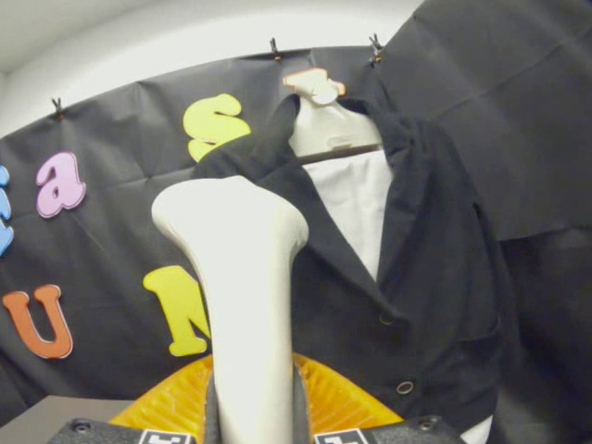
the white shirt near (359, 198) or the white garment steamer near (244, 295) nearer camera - The white garment steamer.
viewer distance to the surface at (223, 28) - 104.7 cm.
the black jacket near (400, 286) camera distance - 34.4 cm.
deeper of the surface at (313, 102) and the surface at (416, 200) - The surface at (313, 102).
